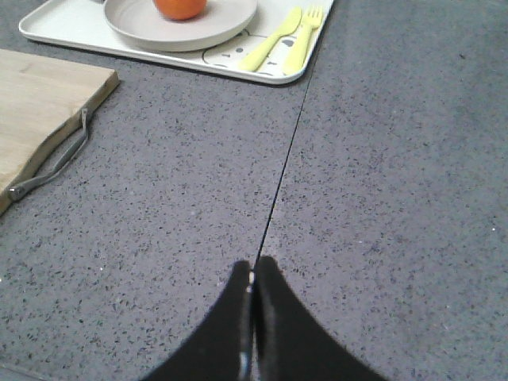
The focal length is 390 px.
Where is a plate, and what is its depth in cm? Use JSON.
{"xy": [136, 20], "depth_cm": 53.1}
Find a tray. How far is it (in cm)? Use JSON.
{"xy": [67, 23], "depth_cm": 52.5}
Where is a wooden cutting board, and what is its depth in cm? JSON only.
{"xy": [44, 91], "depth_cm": 40.6}
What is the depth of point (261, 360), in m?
0.08
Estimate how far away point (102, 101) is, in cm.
41.7
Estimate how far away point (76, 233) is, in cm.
31.2
